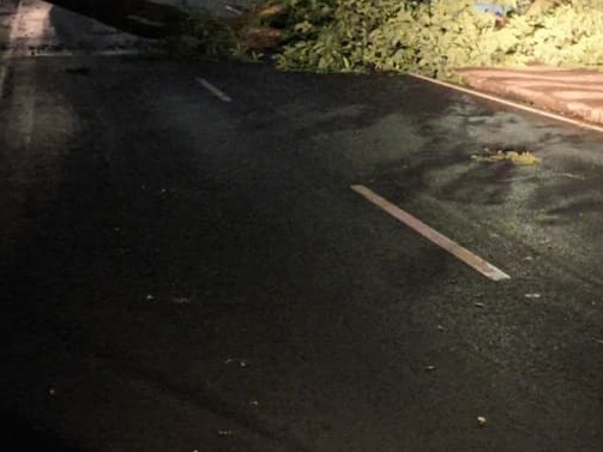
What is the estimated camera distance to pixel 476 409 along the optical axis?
209 inches

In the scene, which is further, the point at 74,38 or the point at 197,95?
the point at 74,38

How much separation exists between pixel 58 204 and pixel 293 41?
37.8 feet

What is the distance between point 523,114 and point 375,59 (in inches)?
203

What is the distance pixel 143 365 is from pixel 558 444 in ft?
7.20

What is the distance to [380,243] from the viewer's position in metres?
8.20

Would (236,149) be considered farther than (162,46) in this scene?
No

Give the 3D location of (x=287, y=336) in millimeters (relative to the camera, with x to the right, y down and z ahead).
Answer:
(-75, 610, 6328)

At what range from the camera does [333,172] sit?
1081cm

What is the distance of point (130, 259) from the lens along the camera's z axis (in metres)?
7.86

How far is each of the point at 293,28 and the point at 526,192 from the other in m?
11.1

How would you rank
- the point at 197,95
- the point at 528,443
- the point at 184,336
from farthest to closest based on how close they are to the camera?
the point at 197,95 > the point at 184,336 > the point at 528,443

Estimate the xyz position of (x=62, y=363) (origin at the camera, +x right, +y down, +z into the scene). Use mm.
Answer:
(-1211, 699, 5959)

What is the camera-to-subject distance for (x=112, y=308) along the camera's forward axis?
6832mm

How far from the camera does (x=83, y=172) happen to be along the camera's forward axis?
10885 mm

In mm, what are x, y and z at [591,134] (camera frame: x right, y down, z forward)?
(3422, -1070, 12966)

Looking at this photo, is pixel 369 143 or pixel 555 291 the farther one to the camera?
pixel 369 143

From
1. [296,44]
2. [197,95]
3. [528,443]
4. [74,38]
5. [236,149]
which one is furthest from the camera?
[74,38]

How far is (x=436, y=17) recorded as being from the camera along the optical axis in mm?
18988

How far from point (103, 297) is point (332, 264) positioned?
158cm

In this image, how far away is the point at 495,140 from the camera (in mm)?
12506

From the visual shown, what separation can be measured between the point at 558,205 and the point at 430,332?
3.48 metres

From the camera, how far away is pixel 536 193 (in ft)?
32.3
